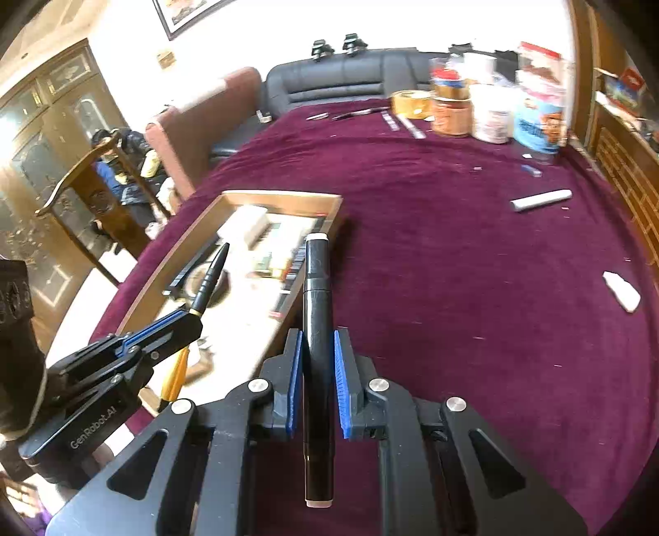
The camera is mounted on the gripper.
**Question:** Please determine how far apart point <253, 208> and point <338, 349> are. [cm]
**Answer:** 27.6 cm

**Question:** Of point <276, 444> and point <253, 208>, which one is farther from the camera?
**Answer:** point <253, 208>

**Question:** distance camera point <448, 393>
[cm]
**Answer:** 16.8 cm

